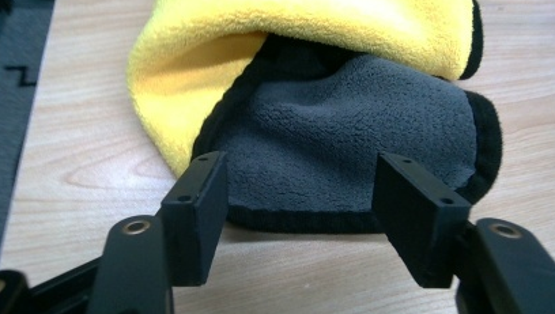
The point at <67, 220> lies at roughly 12.6cm from the camera.
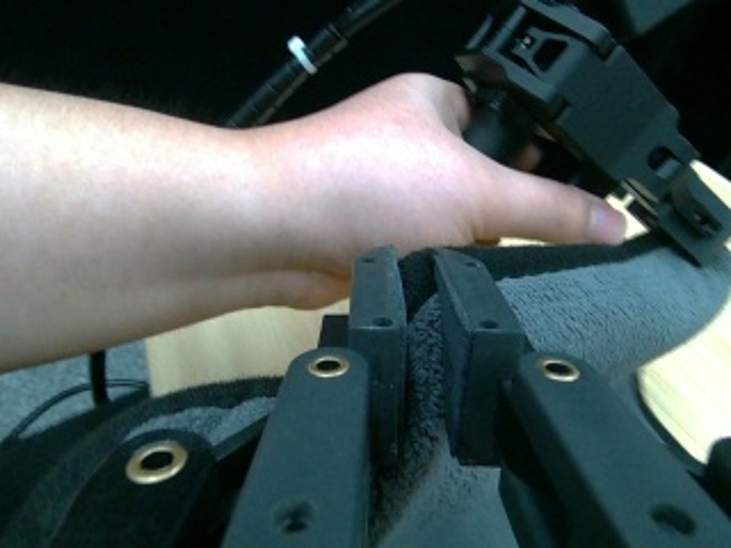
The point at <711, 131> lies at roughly 119.1cm from the camera.
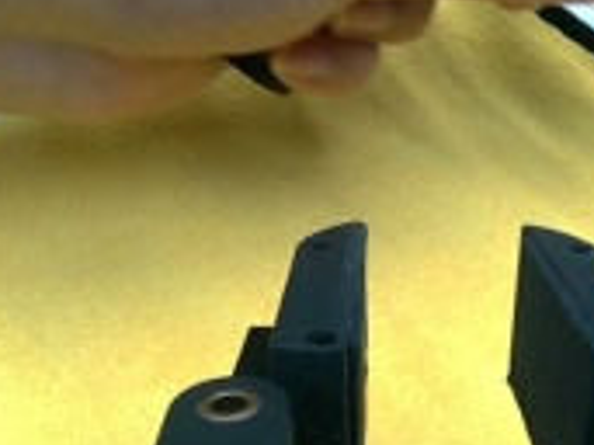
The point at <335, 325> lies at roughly 8.0cm from the camera.
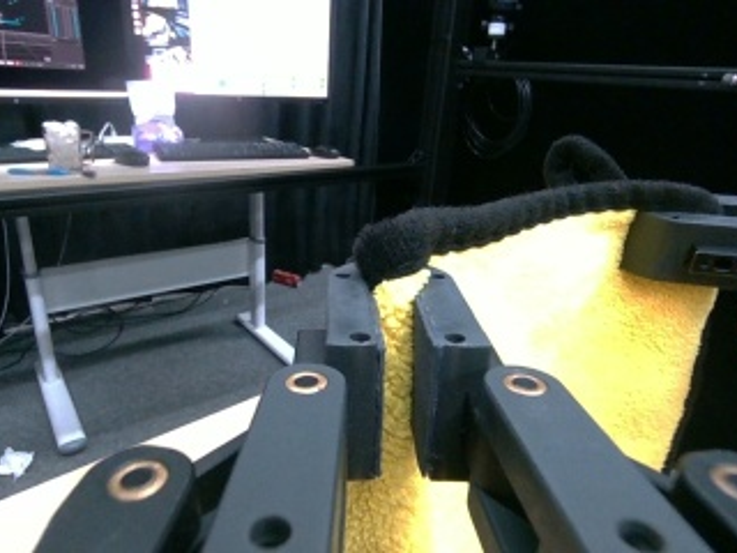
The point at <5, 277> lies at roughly 164.3cm from the camera.
